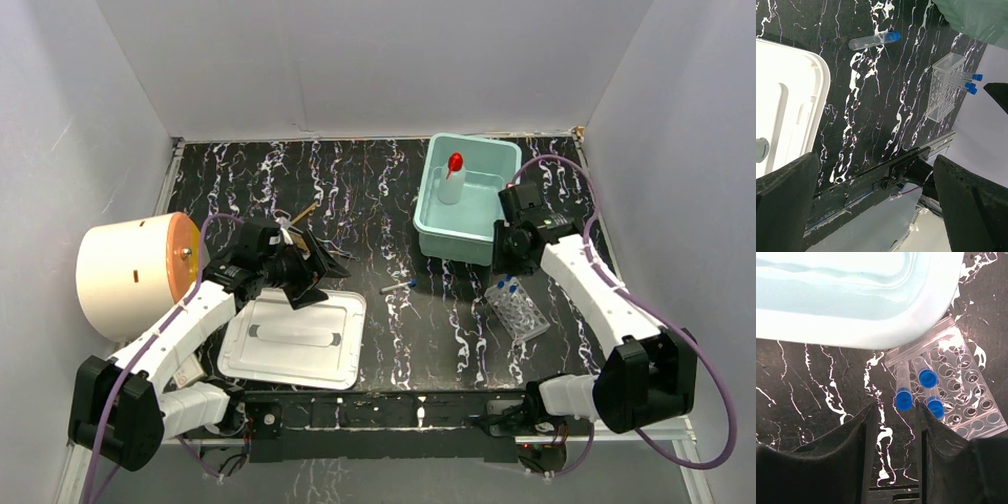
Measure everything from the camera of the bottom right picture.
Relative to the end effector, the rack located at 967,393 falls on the right.
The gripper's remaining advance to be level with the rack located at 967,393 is 7 centimetres.
